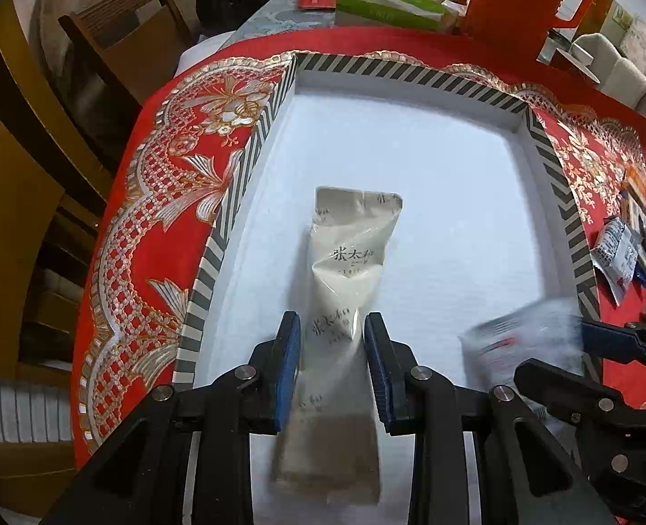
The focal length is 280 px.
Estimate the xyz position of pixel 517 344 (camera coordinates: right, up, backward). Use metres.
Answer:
(0.095, -0.041, -0.108)

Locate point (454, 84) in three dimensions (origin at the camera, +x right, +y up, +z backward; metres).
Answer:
(0.118, 0.160, -0.193)

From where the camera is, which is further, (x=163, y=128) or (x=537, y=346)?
(x=163, y=128)

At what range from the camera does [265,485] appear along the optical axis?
10.3 cm

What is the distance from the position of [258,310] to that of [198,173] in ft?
0.37

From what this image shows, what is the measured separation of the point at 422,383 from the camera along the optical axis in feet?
0.24

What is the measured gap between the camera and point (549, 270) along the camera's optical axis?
151mm

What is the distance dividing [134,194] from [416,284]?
0.21 metres

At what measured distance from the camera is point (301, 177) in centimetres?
17.5

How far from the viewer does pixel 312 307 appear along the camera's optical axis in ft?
0.39

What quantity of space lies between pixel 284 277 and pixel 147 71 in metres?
0.69

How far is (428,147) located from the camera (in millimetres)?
191

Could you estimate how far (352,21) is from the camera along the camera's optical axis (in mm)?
281

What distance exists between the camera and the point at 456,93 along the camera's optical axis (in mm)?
199

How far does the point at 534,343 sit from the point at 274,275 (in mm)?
140

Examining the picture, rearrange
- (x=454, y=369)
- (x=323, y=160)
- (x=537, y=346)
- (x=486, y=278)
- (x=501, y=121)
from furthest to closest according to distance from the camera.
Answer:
(x=501, y=121)
(x=323, y=160)
(x=486, y=278)
(x=454, y=369)
(x=537, y=346)

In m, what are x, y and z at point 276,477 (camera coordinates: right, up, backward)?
(-0.024, -0.105, -0.105)

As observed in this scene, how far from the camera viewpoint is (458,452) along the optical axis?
0.155 ft

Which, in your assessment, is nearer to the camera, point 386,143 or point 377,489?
point 377,489

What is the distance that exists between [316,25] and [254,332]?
439 mm

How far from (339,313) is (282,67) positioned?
0.26 meters

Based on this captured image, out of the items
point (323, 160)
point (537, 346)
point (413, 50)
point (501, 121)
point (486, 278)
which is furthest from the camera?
point (413, 50)

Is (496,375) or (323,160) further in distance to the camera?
(323,160)
